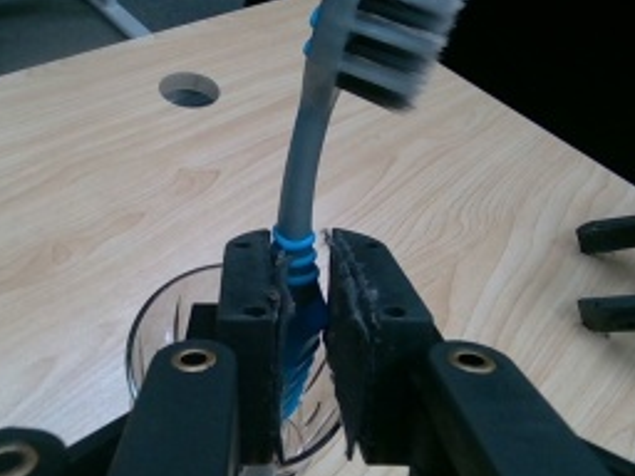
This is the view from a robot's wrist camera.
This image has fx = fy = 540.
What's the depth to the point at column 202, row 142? approximately 15.4 inches
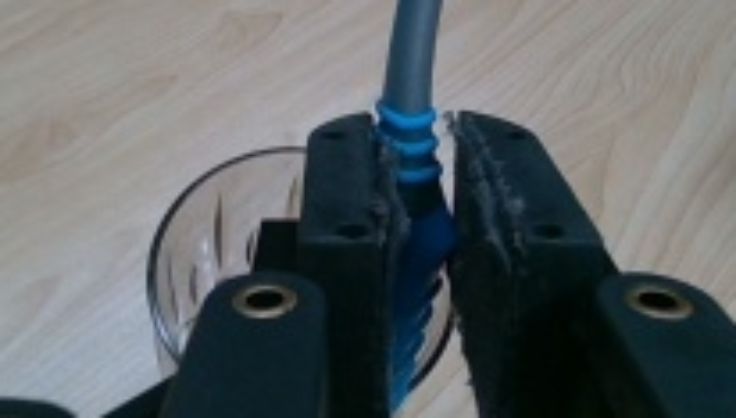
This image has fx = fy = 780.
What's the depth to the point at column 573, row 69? approximately 15.7 inches
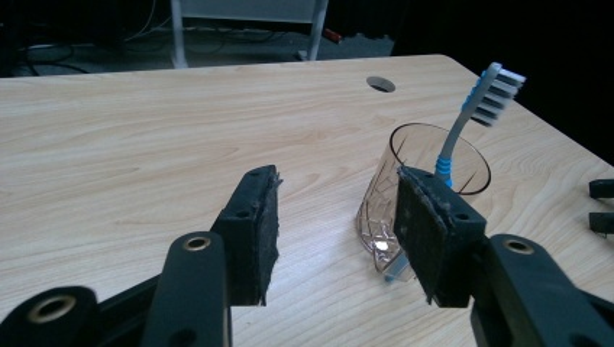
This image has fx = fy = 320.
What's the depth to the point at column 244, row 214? approximately 3.0 inches
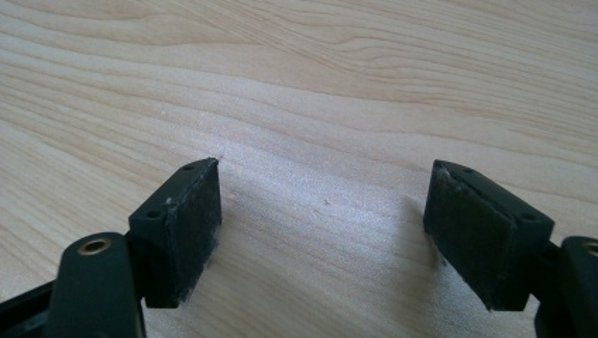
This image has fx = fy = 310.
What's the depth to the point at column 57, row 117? approximately 4.9 inches
